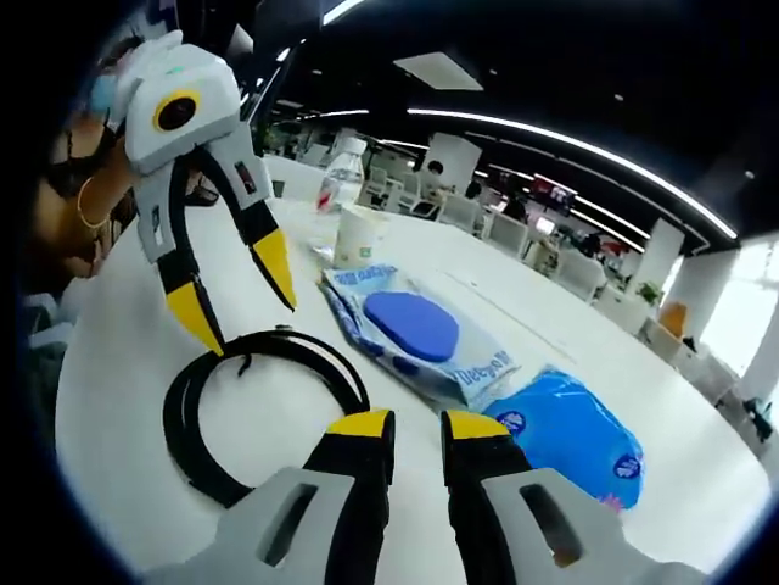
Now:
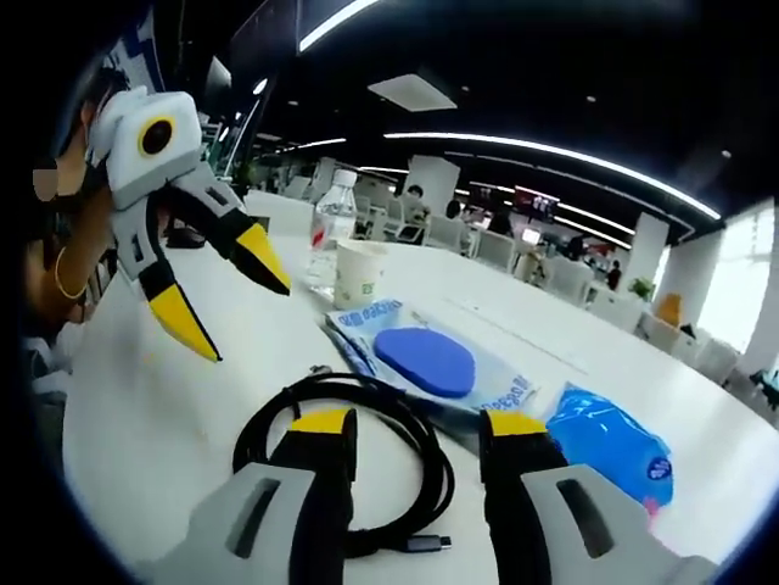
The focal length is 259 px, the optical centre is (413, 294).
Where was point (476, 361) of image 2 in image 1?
[461, 331]
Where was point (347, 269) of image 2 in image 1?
[348, 232]
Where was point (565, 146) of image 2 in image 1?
[587, 141]
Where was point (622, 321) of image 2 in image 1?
[626, 322]
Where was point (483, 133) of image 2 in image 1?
[507, 118]
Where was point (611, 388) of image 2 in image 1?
[597, 381]
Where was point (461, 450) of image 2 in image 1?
[430, 412]
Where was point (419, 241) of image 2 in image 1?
[433, 217]
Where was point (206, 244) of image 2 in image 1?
[217, 204]
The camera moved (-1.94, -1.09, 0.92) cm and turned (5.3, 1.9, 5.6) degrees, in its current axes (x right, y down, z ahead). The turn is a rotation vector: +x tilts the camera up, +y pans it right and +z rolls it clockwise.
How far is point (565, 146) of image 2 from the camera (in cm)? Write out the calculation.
Match in image 1: (587, 141)
Lens distortion: too large to triangulate
Estimated depth ≈ 312.4 cm
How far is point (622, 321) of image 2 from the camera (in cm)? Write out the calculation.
Match in image 1: (626, 322)
Lens distortion: too large to triangulate
Estimated depth ≈ 231.3 cm
